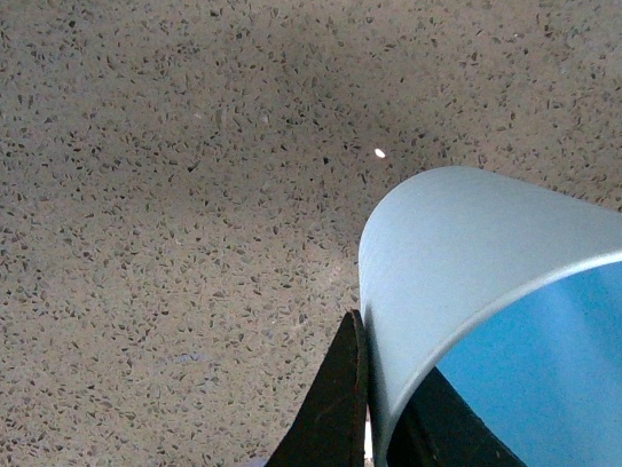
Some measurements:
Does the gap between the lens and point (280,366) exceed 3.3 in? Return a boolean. true
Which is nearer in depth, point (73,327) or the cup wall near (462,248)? the cup wall near (462,248)
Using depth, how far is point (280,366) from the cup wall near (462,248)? 4.9 in
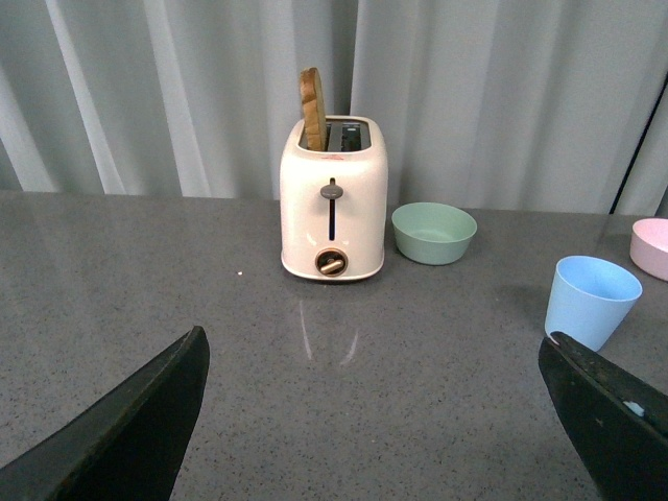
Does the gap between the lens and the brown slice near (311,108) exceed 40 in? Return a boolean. false
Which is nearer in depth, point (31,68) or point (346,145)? point (346,145)
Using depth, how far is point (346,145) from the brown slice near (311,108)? 2.5 in
